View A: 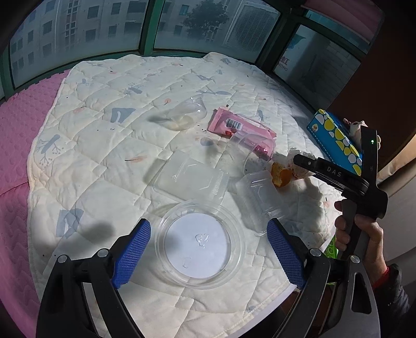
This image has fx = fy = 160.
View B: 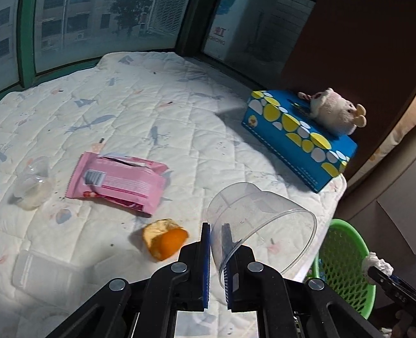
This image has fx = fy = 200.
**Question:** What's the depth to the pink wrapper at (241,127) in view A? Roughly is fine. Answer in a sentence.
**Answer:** Relative to the camera, the pink wrapper at (241,127) in view A sits at a depth of 11 inches.

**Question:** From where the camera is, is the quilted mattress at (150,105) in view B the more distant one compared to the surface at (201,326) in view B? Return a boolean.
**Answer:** true

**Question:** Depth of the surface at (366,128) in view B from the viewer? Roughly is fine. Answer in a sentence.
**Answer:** Relative to the camera, the surface at (366,128) in view B sits at a depth of 13 inches.

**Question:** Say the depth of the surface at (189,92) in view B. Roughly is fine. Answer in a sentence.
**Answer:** The distance between the lens and the surface at (189,92) in view B is 19 inches.

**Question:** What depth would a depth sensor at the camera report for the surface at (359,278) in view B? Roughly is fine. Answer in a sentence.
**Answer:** The camera's distance to the surface at (359,278) in view B comes out to 14 inches.

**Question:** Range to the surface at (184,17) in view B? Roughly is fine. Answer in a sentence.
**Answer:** The distance from the camera to the surface at (184,17) in view B is 24 inches.

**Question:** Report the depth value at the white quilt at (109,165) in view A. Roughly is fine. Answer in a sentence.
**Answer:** The white quilt at (109,165) in view A appears at a camera distance of 7 inches.

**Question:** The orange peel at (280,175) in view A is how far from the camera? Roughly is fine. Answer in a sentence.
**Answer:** The camera's distance to the orange peel at (280,175) in view A comes out to 9 inches.

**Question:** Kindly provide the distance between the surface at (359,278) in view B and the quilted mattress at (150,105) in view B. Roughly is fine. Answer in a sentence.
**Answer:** From the surface at (359,278) in view B to the quilted mattress at (150,105) in view B it is 26 inches.

